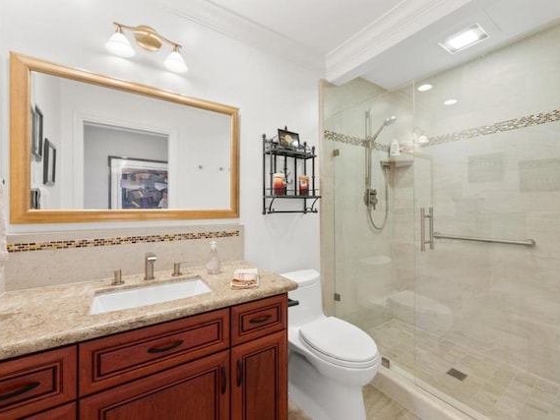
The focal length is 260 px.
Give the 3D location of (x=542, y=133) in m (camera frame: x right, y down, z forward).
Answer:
(1.84, -0.54, 1.78)

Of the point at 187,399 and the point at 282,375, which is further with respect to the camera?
the point at 282,375

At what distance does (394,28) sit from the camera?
1689mm

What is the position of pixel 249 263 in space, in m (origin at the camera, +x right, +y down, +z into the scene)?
(-0.20, 0.35, 1.75)

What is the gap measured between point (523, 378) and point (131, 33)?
3303mm

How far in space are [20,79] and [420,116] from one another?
2660mm

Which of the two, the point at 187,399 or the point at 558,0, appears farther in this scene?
the point at 558,0

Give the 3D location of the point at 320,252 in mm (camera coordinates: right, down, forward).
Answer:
(339, 352, 2181)

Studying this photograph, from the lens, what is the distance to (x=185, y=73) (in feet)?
5.23

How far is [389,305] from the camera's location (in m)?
2.46

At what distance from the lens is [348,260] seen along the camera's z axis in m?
2.35

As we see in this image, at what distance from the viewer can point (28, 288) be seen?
47.0 inches

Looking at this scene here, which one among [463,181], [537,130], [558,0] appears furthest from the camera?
[463,181]

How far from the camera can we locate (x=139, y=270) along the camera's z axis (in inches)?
56.0

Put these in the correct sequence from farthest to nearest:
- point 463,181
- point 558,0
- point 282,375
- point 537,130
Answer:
point 463,181 > point 537,130 > point 558,0 > point 282,375

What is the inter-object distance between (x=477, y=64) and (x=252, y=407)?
2.83 metres

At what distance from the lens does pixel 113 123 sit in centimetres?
139

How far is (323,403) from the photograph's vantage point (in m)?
1.48

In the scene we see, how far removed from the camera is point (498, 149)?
2.01m

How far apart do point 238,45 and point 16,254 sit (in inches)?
65.8

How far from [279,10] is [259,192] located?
1.16m

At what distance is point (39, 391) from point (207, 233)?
0.97 m

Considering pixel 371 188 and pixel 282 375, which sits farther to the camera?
pixel 371 188
